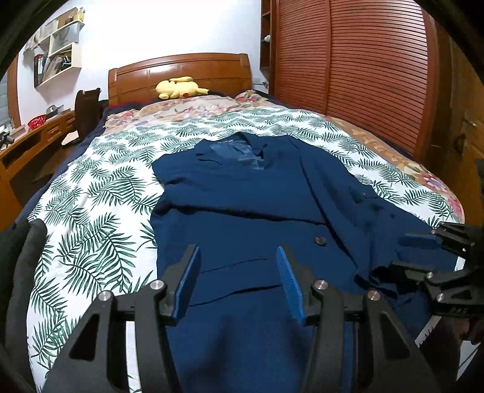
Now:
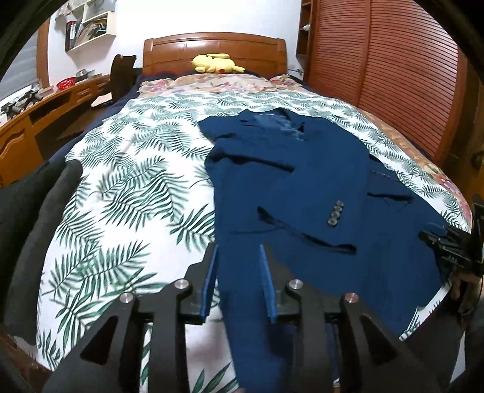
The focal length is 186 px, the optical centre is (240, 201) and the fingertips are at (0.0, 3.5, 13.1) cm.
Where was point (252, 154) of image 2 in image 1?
[200, 202]
